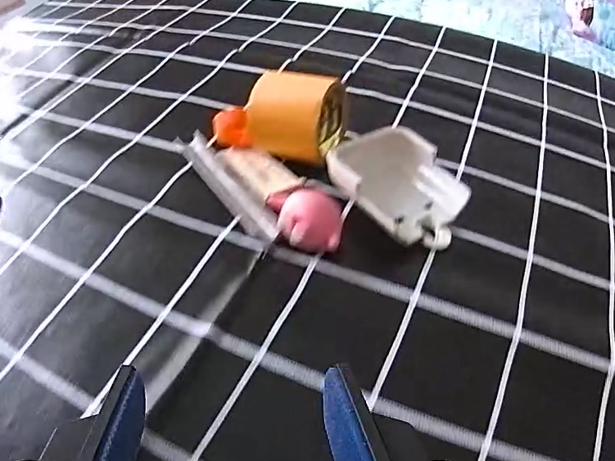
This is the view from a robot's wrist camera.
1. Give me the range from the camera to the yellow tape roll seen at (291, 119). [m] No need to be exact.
Looks like 0.24 m.
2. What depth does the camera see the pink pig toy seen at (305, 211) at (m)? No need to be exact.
It's about 0.22 m away.
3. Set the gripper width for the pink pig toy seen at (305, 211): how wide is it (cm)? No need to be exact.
About 3 cm, judging by the image.
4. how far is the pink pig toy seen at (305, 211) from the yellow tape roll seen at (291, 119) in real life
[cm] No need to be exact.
Just about 6 cm.
